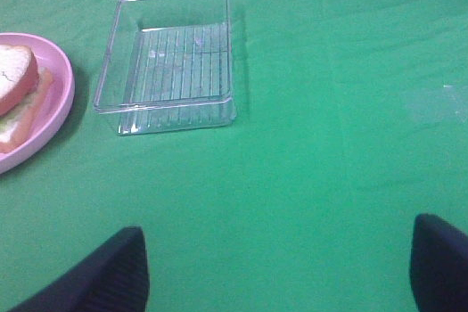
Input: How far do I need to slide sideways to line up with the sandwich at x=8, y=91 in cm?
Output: Left 24.6 cm.
